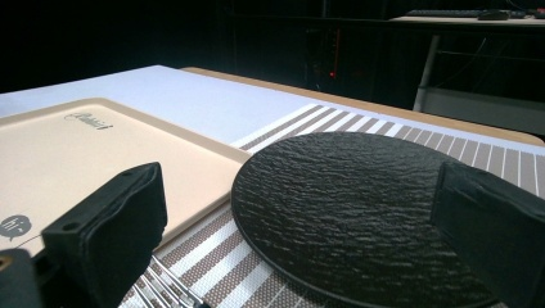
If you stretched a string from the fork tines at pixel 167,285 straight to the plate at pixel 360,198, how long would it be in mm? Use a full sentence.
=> The real-world distance between the fork tines at pixel 167,285 and the plate at pixel 360,198 is approximately 158 millimeters.
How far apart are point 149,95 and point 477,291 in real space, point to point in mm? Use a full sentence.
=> distance from point 149,95 to point 477,291 is roughly 531 millimeters
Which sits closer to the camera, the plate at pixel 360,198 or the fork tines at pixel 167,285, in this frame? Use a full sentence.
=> In the comparison between the plate at pixel 360,198 and the fork tines at pixel 167,285, the closer to the camera is the fork tines.
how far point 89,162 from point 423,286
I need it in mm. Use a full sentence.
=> The 3D distance between point 89,162 and point 423,286 comes to 323 millimeters.
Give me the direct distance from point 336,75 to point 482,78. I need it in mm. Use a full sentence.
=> Measured in 3D, the distance from point 336,75 to point 482,78 is 824 millimeters.
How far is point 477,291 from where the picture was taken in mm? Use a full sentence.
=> The scene depth at point 477,291 is 144 millimeters.
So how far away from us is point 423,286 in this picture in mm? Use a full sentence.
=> The distance from the camera to point 423,286 comes out to 153 millimeters.
